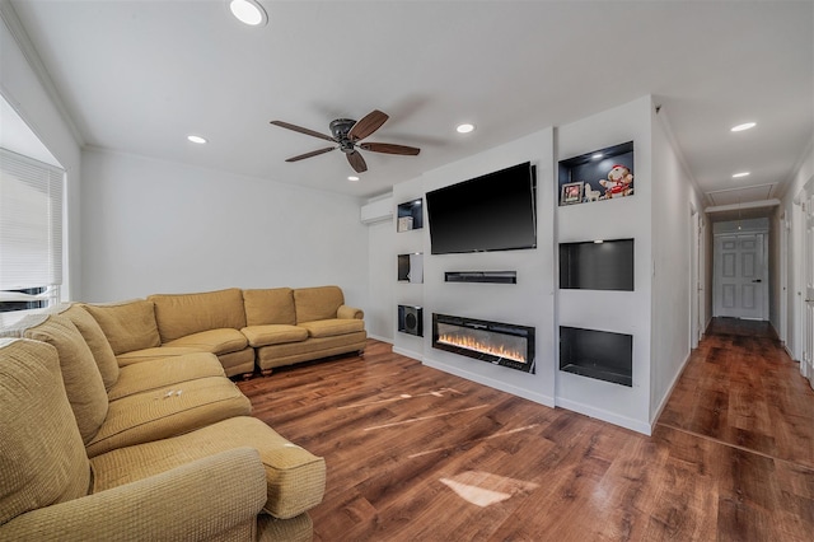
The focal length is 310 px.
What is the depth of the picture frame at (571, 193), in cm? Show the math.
Edges: (560, 193), (583, 193)
Physical size ≈ 20.3 cm
Apparent size = 583 - 560 = 23 px
Depth = focal length · physical size / apparent size = 310 · 20.3 / 23 = 273.6 cm
